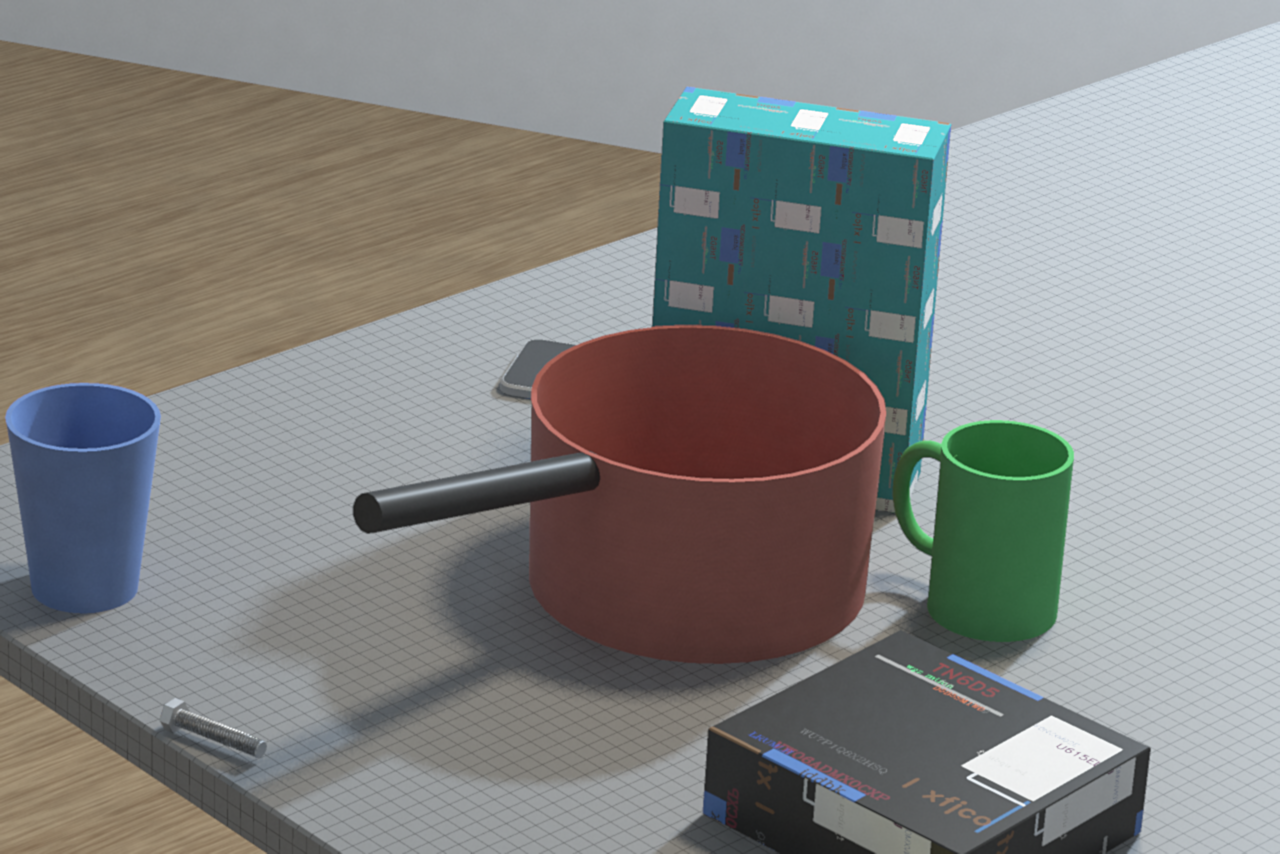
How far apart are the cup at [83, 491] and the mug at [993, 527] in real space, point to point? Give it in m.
around 0.50m

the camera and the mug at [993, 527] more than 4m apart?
nope

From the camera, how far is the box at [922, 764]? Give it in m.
around 2.20m

